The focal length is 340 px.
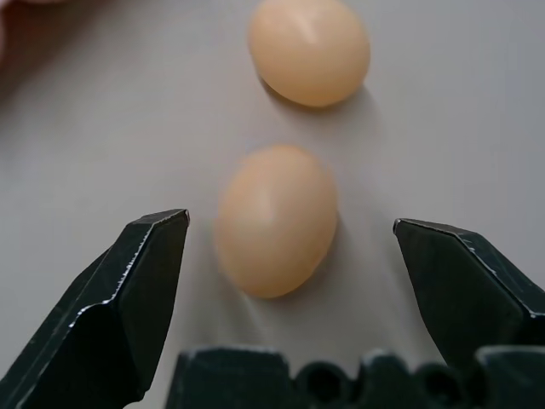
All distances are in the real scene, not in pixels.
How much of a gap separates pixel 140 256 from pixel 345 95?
94 millimetres

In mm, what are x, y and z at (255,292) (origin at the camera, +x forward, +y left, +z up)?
(102, 4, -27)

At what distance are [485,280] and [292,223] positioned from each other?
0.155 ft

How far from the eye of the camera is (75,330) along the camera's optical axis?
0.177 ft

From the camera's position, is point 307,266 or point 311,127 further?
point 311,127

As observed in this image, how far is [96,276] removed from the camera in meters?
0.061

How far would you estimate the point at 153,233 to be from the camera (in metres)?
0.072

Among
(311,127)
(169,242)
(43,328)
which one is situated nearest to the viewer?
(43,328)

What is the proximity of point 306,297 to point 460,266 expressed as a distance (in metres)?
0.055

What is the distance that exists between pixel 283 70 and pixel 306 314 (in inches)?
3.36

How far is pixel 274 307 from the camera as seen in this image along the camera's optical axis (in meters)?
0.113

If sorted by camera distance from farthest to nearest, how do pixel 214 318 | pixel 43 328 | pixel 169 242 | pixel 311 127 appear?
pixel 311 127
pixel 214 318
pixel 169 242
pixel 43 328

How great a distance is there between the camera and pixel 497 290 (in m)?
0.061

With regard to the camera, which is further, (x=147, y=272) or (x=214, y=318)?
(x=214, y=318)

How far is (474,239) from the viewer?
0.233 feet

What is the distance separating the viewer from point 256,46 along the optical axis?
124 millimetres

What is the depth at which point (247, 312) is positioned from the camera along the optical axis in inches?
4.40

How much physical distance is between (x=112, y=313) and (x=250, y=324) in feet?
0.202

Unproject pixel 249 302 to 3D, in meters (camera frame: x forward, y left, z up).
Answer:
(0.113, 0.006, -0.033)

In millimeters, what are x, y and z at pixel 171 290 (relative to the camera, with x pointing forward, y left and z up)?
(84, 24, -22)

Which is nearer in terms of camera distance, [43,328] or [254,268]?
[43,328]

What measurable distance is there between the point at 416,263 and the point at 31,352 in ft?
0.279

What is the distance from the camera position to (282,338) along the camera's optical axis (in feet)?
0.363
